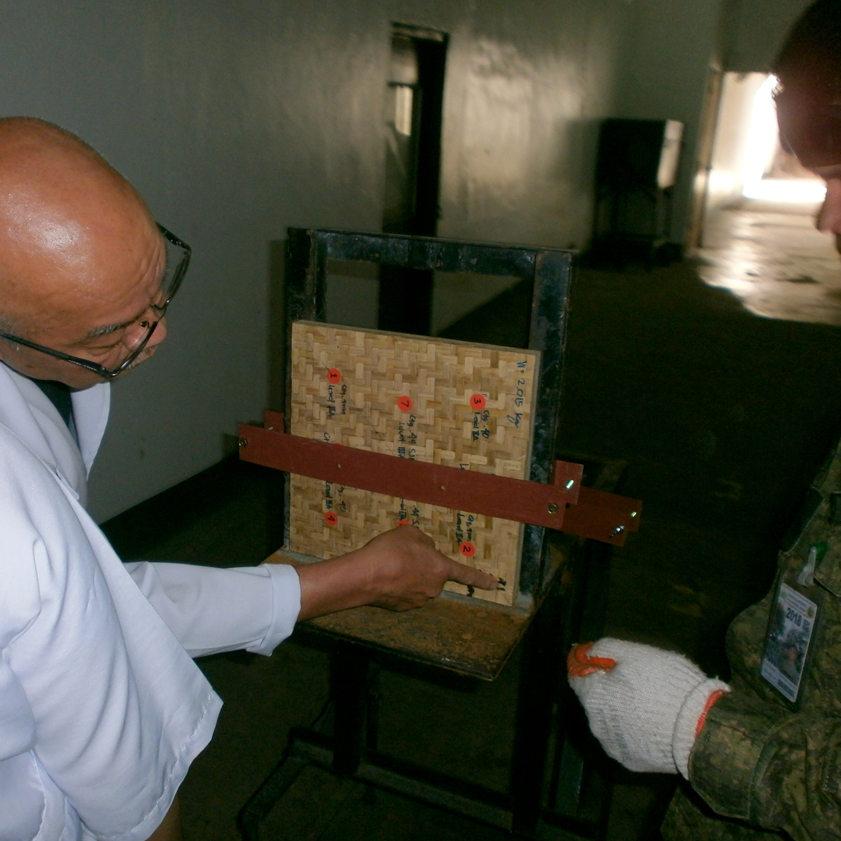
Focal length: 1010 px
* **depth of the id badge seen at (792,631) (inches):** 33.3
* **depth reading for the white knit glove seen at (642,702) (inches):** 33.8
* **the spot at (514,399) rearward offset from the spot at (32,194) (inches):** 7.7
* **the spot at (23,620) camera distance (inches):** 28.1
